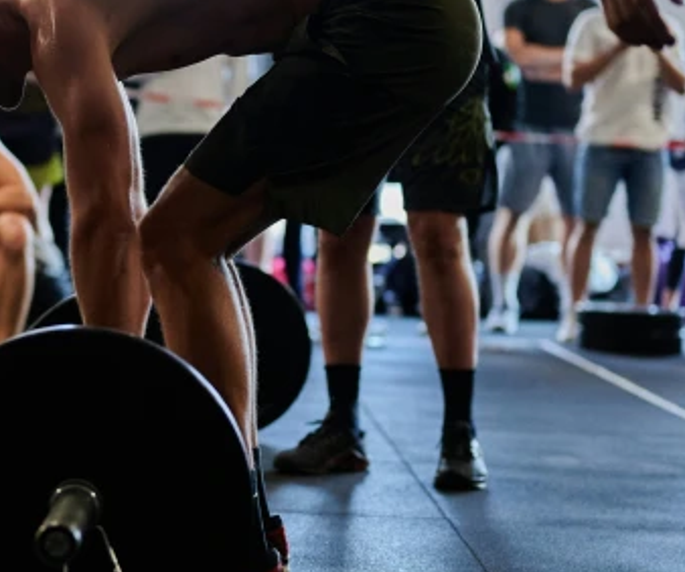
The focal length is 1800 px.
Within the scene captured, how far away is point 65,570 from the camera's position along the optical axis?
1.81m

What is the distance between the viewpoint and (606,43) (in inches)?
288

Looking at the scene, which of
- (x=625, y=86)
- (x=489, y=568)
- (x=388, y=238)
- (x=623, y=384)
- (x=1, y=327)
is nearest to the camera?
(x=489, y=568)

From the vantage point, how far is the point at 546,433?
14.7 ft

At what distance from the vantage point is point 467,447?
348cm

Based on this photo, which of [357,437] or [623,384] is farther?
[623,384]

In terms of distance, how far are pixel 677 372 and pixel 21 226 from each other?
9.14 feet

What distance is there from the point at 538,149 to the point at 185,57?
5.61 metres

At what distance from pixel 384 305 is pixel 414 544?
612 centimetres

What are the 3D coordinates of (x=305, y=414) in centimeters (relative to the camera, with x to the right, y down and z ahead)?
(-10, 33, 463)

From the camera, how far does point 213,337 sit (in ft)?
7.48

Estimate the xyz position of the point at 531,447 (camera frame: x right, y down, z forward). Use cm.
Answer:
(43, 37, 419)

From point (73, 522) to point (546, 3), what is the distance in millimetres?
6646

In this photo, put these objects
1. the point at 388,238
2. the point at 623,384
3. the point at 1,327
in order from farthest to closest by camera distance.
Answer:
the point at 388,238
the point at 623,384
the point at 1,327

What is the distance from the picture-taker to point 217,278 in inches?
90.7

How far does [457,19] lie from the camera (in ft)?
8.10

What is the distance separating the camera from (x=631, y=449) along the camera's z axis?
425 centimetres

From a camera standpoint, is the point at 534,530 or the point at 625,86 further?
the point at 625,86

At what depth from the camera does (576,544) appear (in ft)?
9.66

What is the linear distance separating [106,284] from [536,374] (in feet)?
13.4

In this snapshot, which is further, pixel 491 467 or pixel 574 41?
pixel 574 41

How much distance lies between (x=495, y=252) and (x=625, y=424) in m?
3.38

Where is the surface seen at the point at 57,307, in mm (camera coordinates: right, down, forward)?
(-472, 36, 2955)
